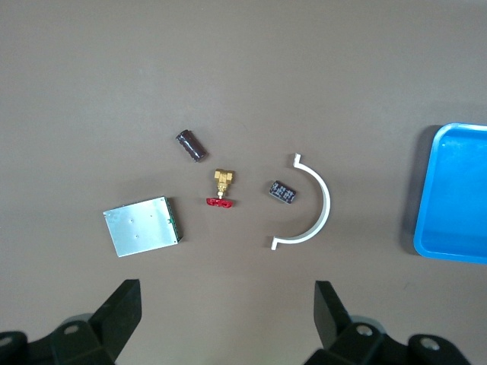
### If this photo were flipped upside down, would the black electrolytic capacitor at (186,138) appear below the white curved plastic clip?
yes

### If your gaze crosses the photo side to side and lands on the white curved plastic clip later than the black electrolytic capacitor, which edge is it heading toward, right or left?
right

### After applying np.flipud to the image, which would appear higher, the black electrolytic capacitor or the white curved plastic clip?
the white curved plastic clip

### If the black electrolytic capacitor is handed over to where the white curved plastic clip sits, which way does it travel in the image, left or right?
right

